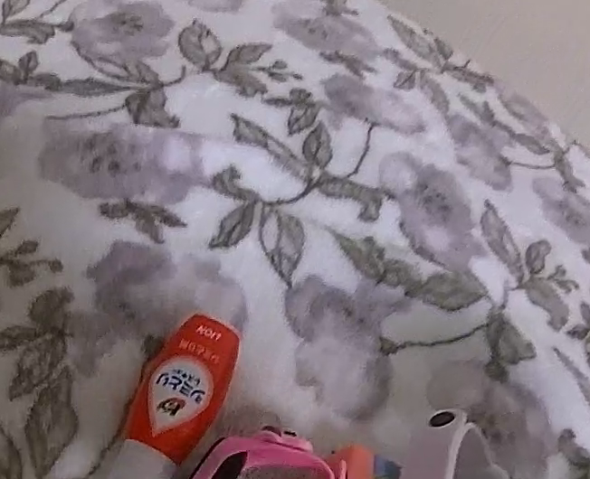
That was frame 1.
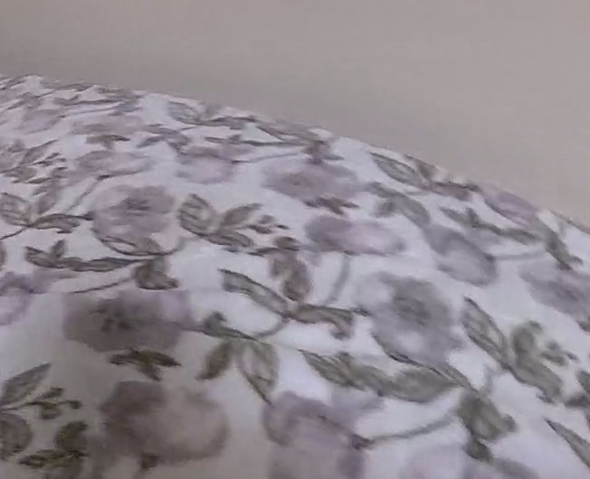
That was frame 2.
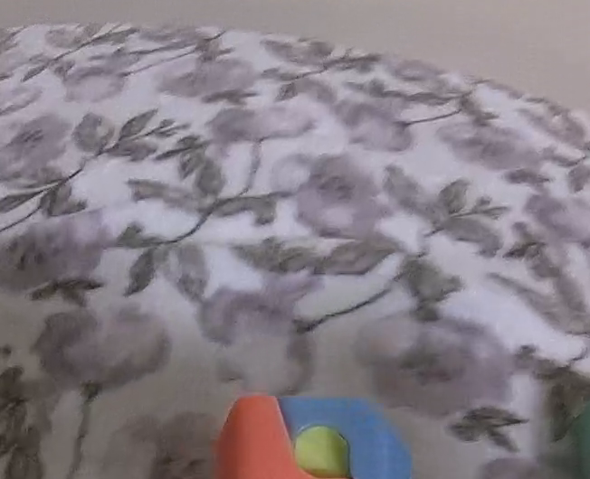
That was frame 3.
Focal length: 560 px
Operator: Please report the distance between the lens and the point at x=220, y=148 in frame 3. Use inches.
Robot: 13.6 inches
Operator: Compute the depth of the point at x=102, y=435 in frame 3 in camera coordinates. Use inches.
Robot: 8.3 inches
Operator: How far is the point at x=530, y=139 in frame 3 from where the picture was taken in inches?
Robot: 15.3 inches
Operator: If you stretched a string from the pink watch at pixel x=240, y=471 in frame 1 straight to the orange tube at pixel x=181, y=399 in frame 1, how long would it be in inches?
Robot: 1.2 inches
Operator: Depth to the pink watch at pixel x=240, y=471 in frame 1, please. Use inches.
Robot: 6.7 inches
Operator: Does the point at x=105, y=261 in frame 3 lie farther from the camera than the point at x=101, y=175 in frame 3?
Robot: no
